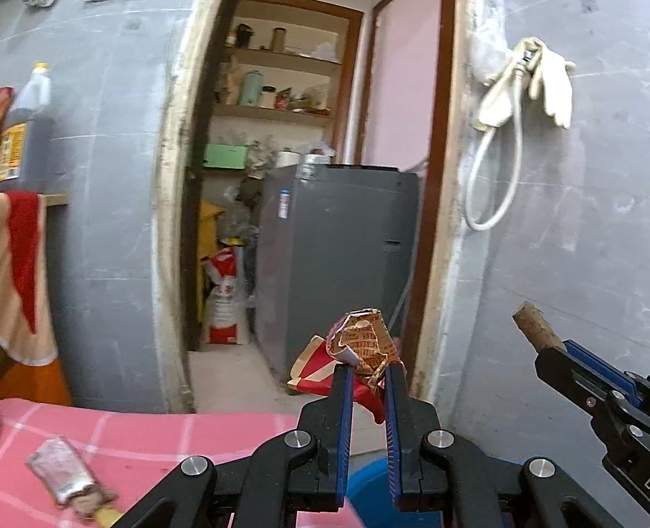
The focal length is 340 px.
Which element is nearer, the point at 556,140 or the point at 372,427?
the point at 556,140

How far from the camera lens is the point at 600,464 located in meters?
0.426

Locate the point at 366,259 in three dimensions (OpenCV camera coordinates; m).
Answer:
(0.147, -0.017, 1.176)

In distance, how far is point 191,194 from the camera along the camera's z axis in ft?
4.406

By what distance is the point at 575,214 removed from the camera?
576mm

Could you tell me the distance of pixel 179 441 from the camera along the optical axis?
28.1 cm

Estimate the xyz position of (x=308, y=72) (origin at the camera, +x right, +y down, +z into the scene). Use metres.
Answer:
(-0.135, -1.211, 1.861)

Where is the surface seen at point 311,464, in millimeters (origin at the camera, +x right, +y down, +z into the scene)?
(-4, 46, 67)

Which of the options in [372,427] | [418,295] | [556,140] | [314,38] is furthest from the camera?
[314,38]

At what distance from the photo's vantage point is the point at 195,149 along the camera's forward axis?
4.298 feet

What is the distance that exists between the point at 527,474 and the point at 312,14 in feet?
7.543

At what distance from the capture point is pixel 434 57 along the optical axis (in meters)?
1.123

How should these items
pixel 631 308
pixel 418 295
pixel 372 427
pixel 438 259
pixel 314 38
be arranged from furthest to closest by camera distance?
pixel 314 38 > pixel 372 427 > pixel 418 295 > pixel 438 259 > pixel 631 308

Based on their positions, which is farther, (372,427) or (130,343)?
(372,427)

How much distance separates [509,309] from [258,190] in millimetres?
1187

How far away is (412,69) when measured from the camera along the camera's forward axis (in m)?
1.284

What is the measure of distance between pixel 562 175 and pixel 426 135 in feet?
2.221

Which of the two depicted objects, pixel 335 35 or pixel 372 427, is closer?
pixel 372 427

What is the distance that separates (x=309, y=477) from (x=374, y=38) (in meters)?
2.141

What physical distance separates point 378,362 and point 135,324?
0.672 m

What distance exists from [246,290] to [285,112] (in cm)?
103.9

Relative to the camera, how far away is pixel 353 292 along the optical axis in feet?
3.876

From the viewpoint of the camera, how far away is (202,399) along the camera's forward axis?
1111 mm
